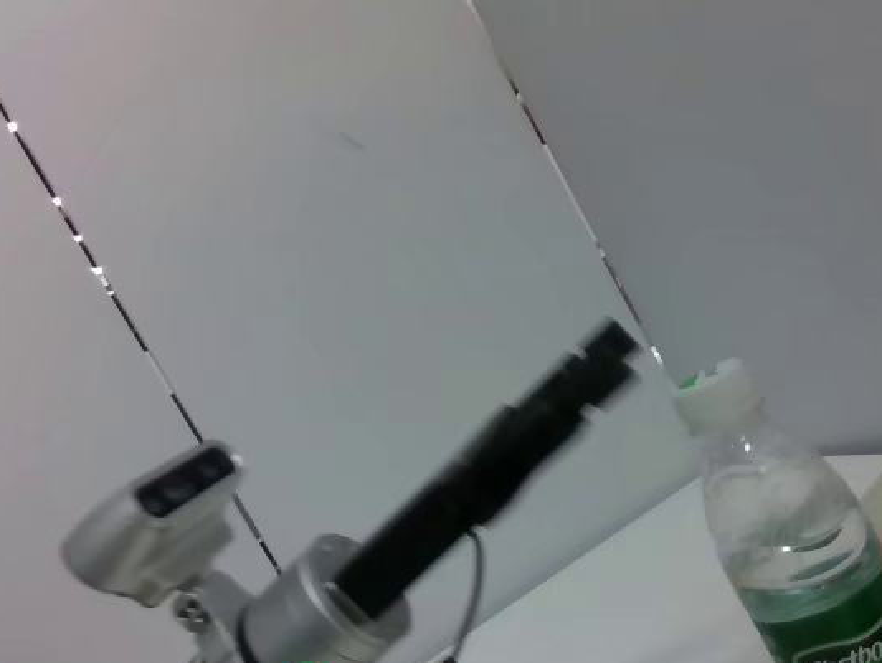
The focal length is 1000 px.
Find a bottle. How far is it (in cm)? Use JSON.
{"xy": [803, 561], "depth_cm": 37.7}
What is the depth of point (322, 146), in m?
0.852
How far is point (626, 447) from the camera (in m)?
0.941
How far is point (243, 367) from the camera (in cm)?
82.4
